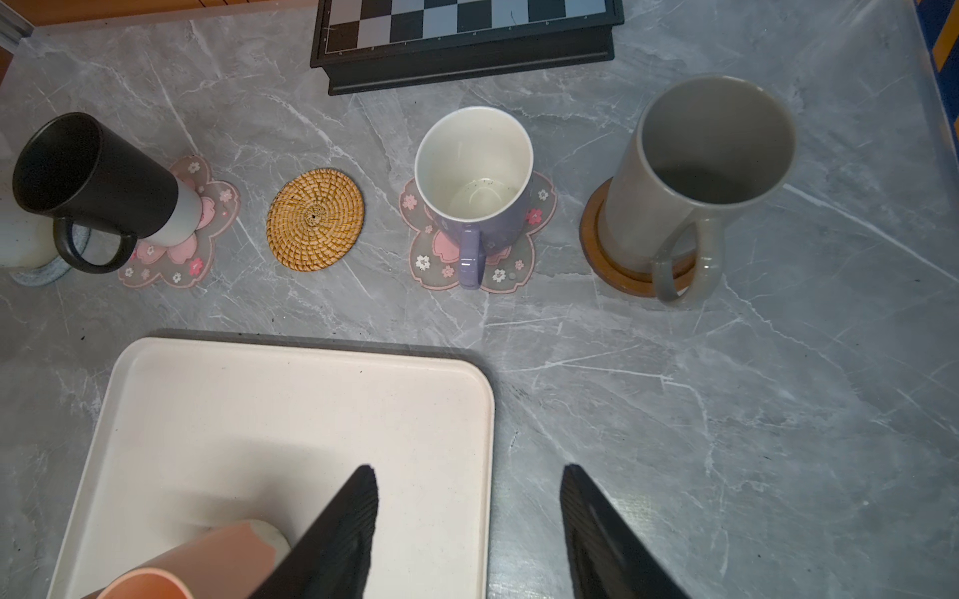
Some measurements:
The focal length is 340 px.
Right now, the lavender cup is 25 centimeters from the gripper tips.
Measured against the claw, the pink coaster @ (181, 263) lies left.
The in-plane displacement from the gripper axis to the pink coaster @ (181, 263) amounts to 31 centimeters left and 5 centimeters down.
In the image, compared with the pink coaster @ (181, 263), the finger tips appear lower.
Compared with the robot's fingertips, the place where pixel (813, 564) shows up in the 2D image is lower.
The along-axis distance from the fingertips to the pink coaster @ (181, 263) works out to 28 centimeters.
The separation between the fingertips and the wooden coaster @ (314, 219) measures 32 centimeters.
